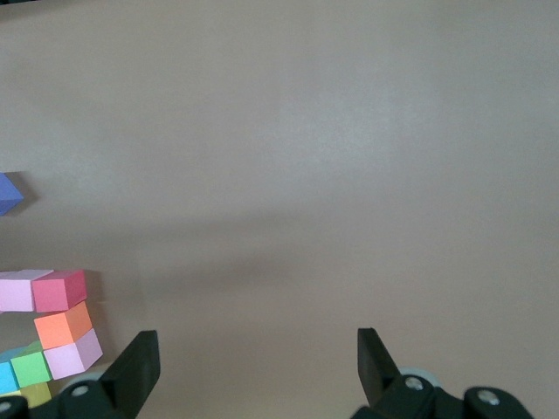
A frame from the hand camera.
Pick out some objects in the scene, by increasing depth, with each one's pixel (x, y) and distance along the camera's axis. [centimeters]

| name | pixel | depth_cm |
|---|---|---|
| pink cube | [16, 291] | 60.1 |
| pink cube | [56, 291] | 60.2 |
| blue cube | [10, 196] | 61.1 |
| orange cube | [54, 330] | 61.2 |
| pink cube | [77, 357] | 61.8 |
| green cube | [30, 366] | 62.5 |

